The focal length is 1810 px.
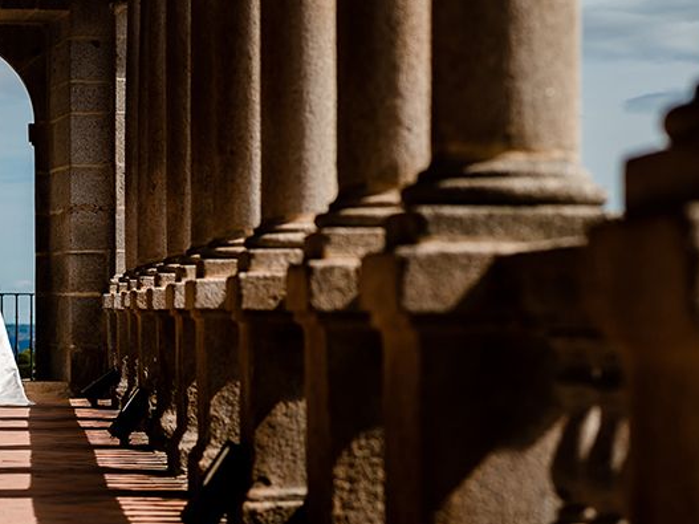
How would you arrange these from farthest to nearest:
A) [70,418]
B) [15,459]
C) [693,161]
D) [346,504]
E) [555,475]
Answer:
[70,418]
[15,459]
[346,504]
[555,475]
[693,161]

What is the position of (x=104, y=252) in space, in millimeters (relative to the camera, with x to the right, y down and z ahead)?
(-3075, -116, 22711)

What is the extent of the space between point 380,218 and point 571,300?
261 cm

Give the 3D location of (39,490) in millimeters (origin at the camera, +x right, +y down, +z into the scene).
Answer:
(-1857, 1365, 10853)

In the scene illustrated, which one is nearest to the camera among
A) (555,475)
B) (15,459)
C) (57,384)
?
(555,475)

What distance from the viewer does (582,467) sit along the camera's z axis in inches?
172

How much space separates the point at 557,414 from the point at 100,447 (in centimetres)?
966

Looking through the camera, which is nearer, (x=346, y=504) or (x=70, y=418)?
(x=346, y=504)

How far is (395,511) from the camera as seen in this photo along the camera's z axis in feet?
17.7

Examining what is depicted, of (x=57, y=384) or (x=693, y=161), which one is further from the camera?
(x=57, y=384)

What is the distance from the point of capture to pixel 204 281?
1042 centimetres

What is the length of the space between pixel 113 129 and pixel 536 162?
17862mm

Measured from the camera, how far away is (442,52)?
533 cm

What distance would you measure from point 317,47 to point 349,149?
5.23 ft

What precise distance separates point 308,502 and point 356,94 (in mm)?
1682

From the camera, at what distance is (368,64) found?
678 centimetres

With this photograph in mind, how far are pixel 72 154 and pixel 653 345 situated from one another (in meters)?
19.7

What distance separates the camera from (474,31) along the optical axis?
5183mm

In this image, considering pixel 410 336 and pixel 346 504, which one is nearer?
pixel 410 336

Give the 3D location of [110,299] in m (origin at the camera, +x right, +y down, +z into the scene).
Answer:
(-2.73, 0.43, 20.75)

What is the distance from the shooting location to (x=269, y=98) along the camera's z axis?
28.4ft

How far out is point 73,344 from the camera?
2267cm

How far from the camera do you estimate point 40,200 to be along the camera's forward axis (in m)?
23.5
